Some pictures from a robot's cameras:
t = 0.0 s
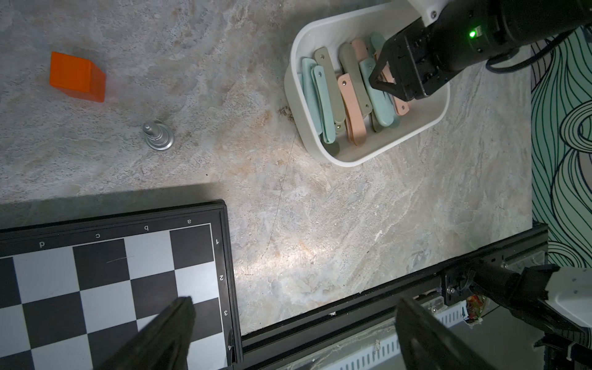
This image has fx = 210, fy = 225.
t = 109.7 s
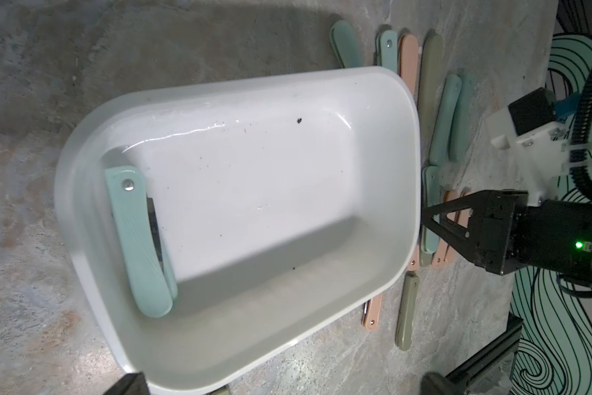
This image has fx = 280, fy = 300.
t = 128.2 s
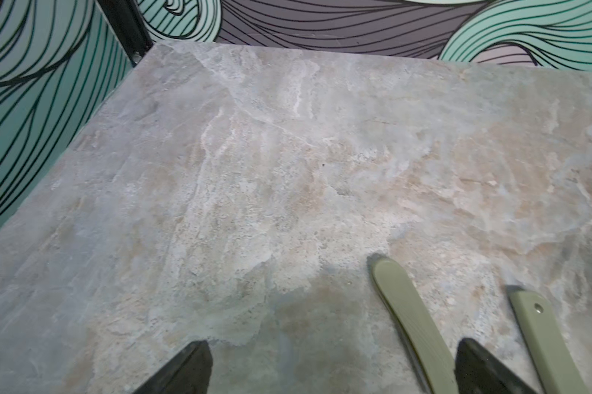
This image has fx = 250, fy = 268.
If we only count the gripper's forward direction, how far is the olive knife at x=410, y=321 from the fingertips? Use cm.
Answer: Roughly 4.4 cm ahead of the tips.
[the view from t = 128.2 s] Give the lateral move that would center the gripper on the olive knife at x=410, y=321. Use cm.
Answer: About 4.9 cm right, I think.
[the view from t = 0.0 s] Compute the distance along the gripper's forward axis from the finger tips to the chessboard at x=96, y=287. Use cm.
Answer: The chessboard at x=96, y=287: 7.2 cm.
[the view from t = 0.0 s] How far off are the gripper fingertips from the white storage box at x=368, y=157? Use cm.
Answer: roughly 21.5 cm
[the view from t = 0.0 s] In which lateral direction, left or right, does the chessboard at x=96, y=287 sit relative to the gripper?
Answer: From what I can see, left.
